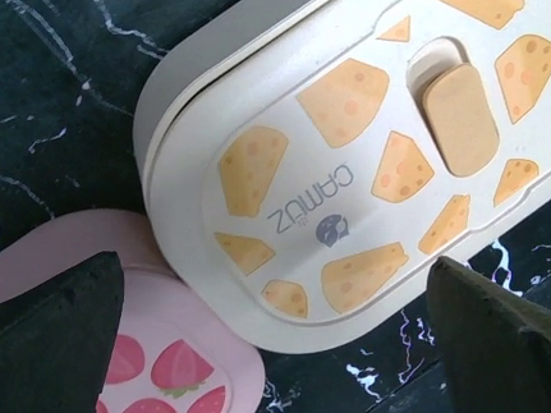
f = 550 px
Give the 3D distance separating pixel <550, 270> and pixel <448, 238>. approx. 6.3 inches
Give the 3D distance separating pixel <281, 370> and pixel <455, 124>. approx. 6.3 inches
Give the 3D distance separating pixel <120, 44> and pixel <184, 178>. approx. 2.1 inches
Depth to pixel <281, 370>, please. approx. 10.8 inches
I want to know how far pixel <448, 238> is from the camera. approx. 7.3 inches
